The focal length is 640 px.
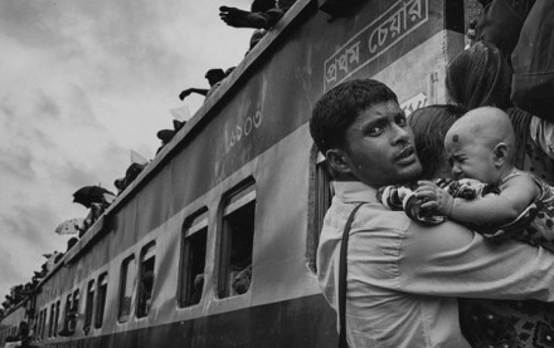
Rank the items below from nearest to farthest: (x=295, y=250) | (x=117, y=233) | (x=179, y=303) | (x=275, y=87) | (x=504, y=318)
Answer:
1. (x=504, y=318)
2. (x=295, y=250)
3. (x=275, y=87)
4. (x=179, y=303)
5. (x=117, y=233)

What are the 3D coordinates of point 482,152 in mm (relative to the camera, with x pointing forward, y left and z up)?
(1502, -487, 50)

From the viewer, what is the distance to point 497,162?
1510 millimetres

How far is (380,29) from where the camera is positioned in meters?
3.03

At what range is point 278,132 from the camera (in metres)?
3.91

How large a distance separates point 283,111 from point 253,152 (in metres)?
0.49

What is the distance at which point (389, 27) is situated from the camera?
9.69ft

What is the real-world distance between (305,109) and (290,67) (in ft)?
1.57

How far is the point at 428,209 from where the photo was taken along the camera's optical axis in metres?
1.45

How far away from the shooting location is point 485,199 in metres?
1.42

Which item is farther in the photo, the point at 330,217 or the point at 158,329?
the point at 158,329

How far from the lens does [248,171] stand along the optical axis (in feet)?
14.2

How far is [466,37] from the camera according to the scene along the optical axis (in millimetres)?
2500

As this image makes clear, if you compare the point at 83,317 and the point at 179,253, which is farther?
the point at 83,317

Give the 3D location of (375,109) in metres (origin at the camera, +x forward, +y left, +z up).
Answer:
(1.78, -0.27, 0.18)

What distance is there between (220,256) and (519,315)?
334 cm

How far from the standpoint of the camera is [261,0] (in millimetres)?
4995

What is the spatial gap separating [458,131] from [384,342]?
1.78 feet

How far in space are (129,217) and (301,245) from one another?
5.32 metres

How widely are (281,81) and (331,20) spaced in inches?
24.7

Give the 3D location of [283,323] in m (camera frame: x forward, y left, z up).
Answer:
(3.43, -0.04, -0.82)

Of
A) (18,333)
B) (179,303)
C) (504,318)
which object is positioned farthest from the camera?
(18,333)
